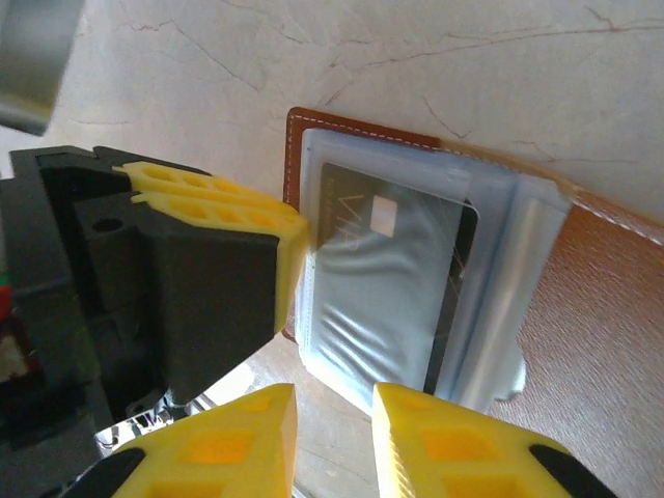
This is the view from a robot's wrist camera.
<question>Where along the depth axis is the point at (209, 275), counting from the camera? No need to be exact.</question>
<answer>10 cm, roughly.</answer>
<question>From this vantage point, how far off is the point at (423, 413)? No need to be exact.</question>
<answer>That's 7 cm.</answer>
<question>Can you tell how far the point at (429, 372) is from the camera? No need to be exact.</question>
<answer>That's 13 cm.</answer>
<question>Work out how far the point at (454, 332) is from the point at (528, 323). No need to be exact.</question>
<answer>~2 cm</answer>
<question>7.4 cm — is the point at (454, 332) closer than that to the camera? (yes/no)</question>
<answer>no</answer>
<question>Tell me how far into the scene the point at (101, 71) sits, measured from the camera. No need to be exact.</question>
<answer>I'd estimate 23 cm.</answer>
